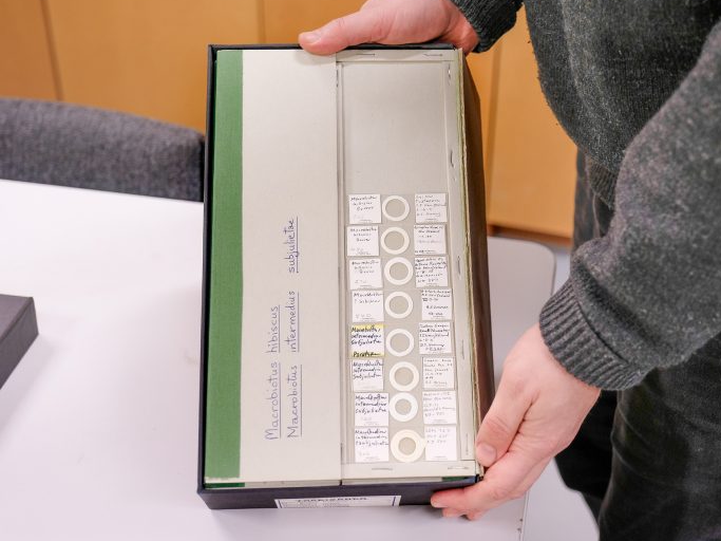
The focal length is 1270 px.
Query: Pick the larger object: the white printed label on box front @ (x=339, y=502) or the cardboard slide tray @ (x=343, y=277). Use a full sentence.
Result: In reality, between the white printed label on box front @ (x=339, y=502) and the cardboard slide tray @ (x=343, y=277), the bigger object is the cardboard slide tray.
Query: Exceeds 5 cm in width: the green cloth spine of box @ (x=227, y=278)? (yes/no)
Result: No.
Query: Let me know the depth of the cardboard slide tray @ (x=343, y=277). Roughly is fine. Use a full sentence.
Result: As far as I can tell, the cardboard slide tray @ (x=343, y=277) is 97 cm from the camera.
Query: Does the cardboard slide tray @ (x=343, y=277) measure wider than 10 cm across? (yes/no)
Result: Yes.
